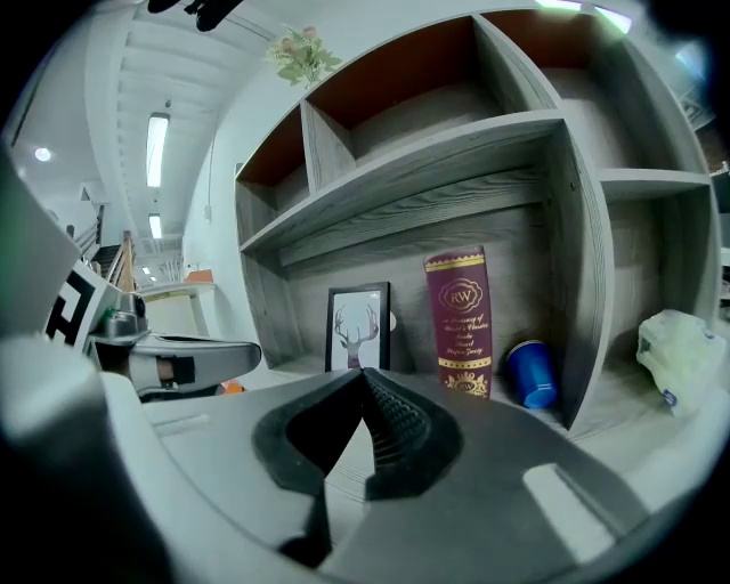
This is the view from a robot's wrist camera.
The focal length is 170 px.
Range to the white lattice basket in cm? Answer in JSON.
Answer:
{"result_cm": null}
